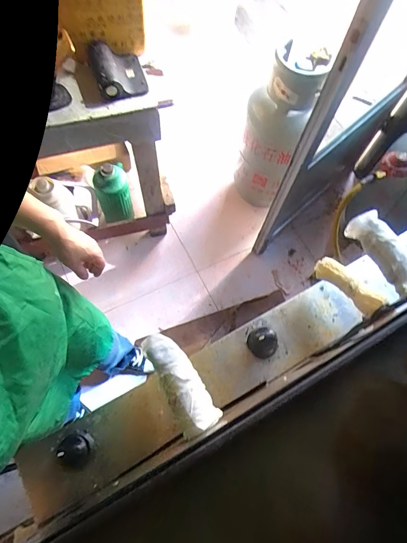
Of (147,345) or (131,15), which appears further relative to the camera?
(131,15)

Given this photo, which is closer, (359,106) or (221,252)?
(221,252)

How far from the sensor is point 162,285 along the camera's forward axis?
1.52m

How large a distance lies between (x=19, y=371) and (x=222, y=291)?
125.0cm

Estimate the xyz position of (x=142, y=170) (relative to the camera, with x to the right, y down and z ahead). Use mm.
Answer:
(-204, -337, 1171)

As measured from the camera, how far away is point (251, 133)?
1372 millimetres

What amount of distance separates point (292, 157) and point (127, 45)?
63.6 centimetres

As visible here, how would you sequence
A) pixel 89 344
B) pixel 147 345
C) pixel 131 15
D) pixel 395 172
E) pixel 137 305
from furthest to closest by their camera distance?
1. pixel 137 305
2. pixel 395 172
3. pixel 131 15
4. pixel 89 344
5. pixel 147 345

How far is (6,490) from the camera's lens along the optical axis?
79.0 cm

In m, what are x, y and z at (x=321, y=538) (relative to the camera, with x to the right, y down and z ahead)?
(0.156, 0.353, 0.463)

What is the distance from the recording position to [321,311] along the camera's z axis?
2.135 feet

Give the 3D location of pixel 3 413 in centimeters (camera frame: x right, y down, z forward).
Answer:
(-16.8, 11.9, 29.3)

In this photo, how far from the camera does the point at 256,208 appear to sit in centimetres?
168.0

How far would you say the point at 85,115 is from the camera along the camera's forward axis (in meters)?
0.91

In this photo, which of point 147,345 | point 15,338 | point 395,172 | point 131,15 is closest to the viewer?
point 15,338

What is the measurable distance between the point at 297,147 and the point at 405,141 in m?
0.45

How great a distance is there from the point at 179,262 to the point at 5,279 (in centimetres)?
128.1

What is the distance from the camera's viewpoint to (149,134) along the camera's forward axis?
1028 mm

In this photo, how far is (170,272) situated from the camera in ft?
5.10

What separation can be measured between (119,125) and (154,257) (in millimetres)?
686

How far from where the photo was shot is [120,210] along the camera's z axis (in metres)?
1.42

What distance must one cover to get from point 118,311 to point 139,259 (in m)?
0.26

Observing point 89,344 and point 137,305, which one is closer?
point 89,344
